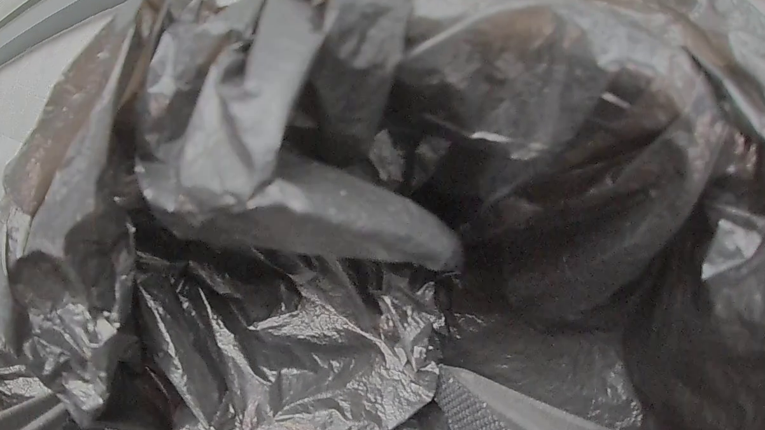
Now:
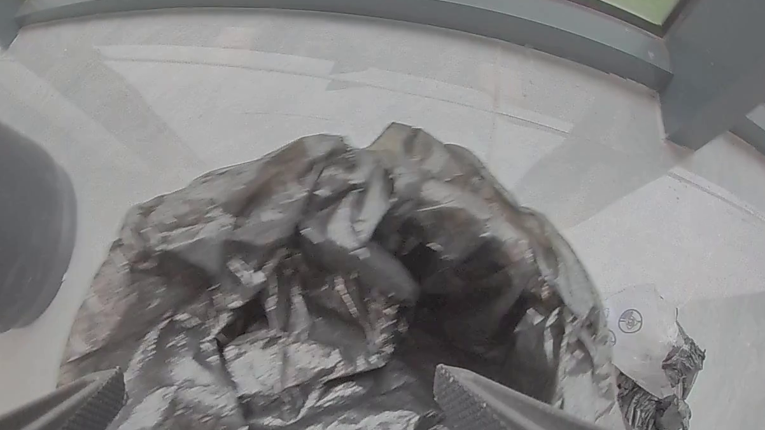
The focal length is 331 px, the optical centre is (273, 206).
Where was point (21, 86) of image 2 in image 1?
out of view
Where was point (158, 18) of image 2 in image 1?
[85, 30]
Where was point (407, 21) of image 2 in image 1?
out of view
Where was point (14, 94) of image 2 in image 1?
out of view
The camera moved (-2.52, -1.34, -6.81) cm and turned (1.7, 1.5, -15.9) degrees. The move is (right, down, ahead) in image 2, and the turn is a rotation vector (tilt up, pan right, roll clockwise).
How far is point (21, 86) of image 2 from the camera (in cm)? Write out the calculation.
Same point in image 1: out of view, so can't triangulate
Depth by eye ≈ 64.1 cm
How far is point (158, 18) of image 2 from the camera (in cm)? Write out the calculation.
Same point in image 1: (85, 30)
Lens distortion: too large to triangulate
Depth by eye ≈ 53.5 cm
